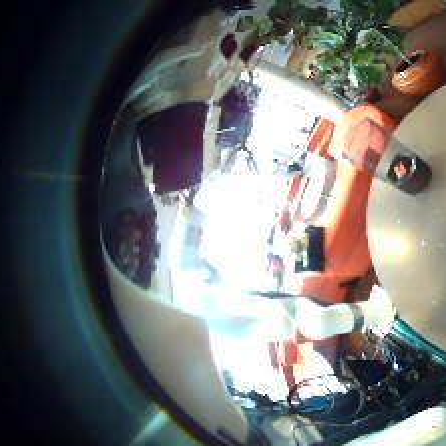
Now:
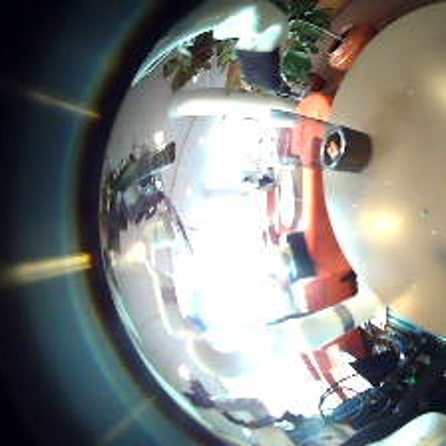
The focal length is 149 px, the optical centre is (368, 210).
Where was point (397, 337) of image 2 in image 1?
[392, 349]
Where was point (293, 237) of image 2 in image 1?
[312, 230]
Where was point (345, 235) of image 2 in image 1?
[379, 244]
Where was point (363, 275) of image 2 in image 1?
[385, 285]
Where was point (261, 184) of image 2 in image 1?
[290, 169]
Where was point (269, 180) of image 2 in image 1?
[298, 168]
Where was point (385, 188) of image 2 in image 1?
[433, 215]
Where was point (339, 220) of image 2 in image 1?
[380, 230]
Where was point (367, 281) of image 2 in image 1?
[388, 290]
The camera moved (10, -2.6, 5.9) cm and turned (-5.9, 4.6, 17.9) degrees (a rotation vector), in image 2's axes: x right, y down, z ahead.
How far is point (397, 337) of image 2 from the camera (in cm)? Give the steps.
In image 1: (392, 349)
Lens distortion: too large to triangulate
Depth ≈ 42.3 cm
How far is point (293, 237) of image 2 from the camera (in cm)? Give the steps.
In image 1: (312, 230)
Lens distortion: too large to triangulate
Depth ≈ 105.4 cm
